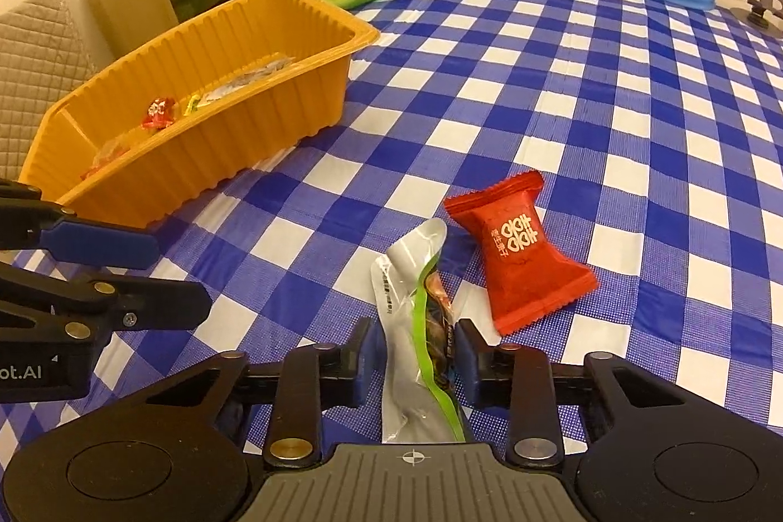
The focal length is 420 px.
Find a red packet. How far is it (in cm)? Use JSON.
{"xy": [530, 279], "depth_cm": 16.9}
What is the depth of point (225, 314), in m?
0.194
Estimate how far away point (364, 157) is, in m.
0.253
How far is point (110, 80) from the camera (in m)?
0.296
